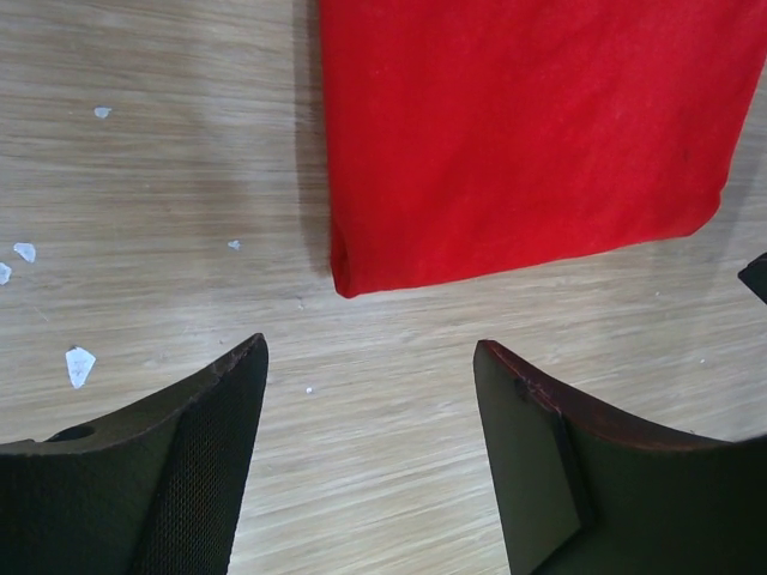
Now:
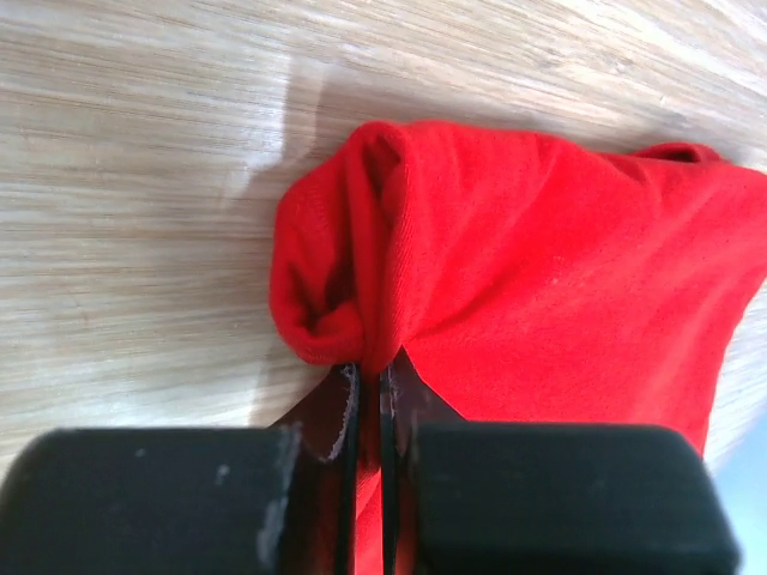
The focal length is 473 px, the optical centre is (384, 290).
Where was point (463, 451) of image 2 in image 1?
on the gripper
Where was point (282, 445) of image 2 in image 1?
on the gripper
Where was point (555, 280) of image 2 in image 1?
out of view
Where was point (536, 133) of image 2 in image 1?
out of view
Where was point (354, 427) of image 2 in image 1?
on the gripper
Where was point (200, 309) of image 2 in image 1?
out of view
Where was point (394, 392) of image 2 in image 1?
on the gripper
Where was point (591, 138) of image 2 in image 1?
out of view
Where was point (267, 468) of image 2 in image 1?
on the gripper
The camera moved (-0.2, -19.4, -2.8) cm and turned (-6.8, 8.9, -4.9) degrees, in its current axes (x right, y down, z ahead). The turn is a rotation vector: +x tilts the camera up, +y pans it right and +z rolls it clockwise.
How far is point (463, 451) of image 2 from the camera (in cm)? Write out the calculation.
Same point in image 1: it moves with the camera, so can't triangulate
Depth ~ 3.3 cm
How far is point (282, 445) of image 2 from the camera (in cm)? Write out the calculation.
Same point in image 1: it moves with the camera, so can't triangulate
Depth ~ 3.5 cm
